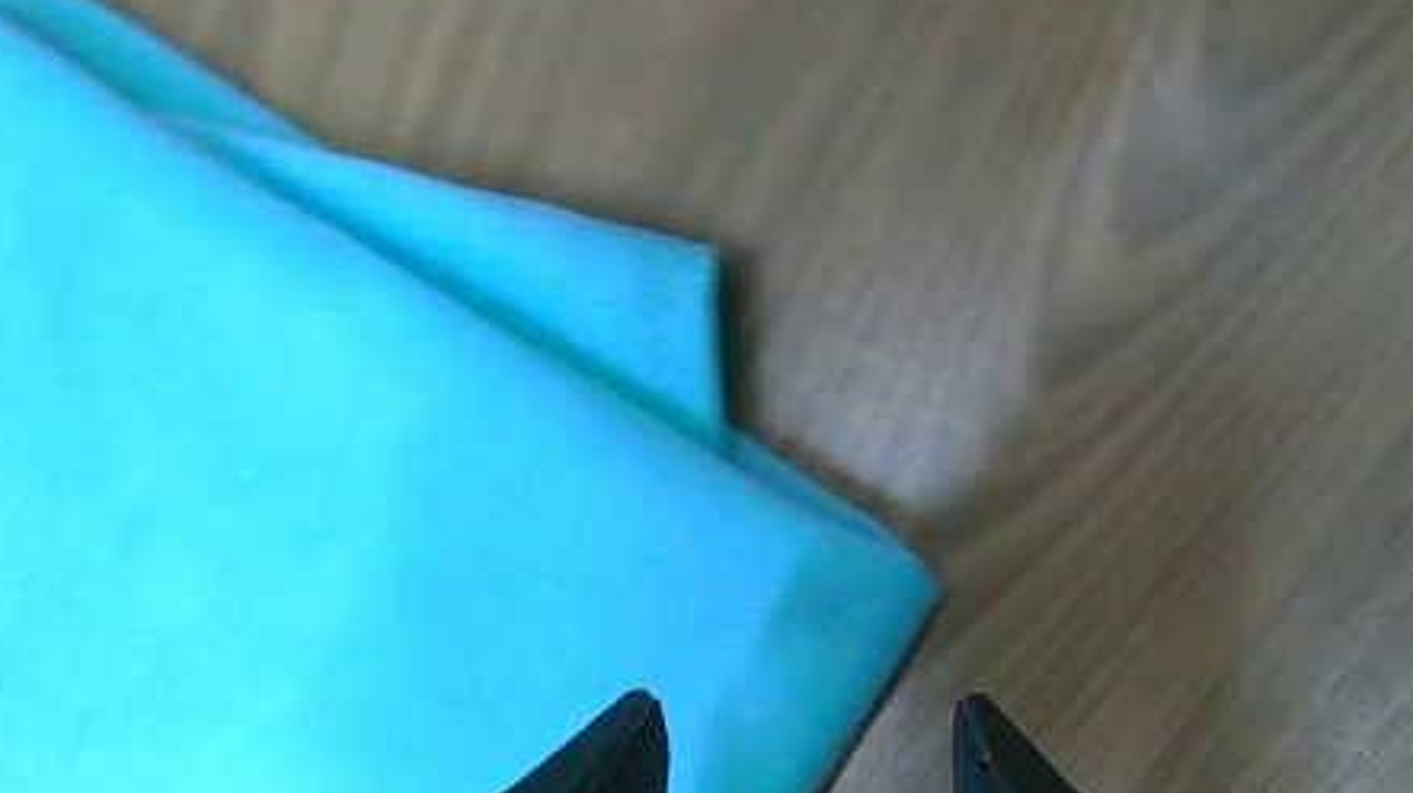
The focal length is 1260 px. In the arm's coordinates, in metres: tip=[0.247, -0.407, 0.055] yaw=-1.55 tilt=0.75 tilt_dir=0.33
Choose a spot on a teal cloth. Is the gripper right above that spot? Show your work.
Teal cloth: at (276, 474)
Where the gripper would land: (865, 662)
Error right in the picture ≈ -0.085 m
Error up in the picture ≈ 0.026 m
Picture right, in the arm's axes = (cos(yaw), sin(yaw)) = (cos(-1.55), sin(-1.55)) = (0.021, -1.000)
Picture up, in the arm's axes = (-sin(yaw), cos(yaw)) = (1.000, 0.021)
Move = error right × picture right + error up × picture up = -0.085 × (0.021, -1.000) + 0.026 × (1.000, 0.021) = (0.024, 0.086) m
Goal = tip + move = (0.247, -0.407) + (0.024, 0.086) = (0.271, -0.321) m
Length of the move = √(0.024² + 0.086²) = 0.089 m
Lined up (within 0.02 m)? 0.089 ≥ 0.02, so no
